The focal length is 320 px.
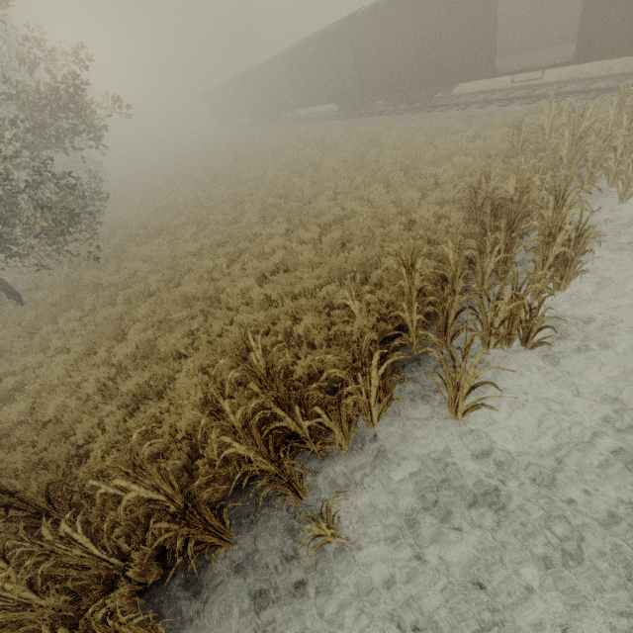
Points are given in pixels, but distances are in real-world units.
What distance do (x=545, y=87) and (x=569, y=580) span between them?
16991mm

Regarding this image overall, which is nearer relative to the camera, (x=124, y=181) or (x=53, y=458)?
(x=53, y=458)

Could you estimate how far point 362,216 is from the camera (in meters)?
9.79

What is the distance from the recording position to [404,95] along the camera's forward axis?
17.0 metres

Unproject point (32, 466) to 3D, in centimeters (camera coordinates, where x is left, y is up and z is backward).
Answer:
(516, -272, -575)

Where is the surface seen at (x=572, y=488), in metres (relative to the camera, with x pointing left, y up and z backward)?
(-3.01, -2.02, -3.72)

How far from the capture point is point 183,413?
215 inches

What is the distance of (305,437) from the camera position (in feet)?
14.2

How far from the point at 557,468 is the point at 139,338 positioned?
835 centimetres

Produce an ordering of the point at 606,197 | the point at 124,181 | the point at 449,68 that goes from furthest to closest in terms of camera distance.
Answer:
the point at 124,181
the point at 449,68
the point at 606,197

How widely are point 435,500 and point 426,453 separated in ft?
1.96

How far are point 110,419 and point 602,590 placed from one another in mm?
7301

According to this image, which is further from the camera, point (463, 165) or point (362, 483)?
point (463, 165)

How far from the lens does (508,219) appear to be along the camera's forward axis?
5.45 meters

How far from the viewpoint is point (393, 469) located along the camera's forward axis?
14.3ft

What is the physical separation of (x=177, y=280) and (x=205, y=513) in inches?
321

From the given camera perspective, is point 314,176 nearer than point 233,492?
No

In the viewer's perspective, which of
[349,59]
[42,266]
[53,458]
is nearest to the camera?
[53,458]

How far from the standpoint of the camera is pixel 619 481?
367 cm

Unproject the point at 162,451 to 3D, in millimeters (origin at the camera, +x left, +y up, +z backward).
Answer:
(2597, -2279, -5344)

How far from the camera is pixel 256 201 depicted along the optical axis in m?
14.0

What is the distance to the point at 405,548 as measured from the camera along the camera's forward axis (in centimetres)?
372
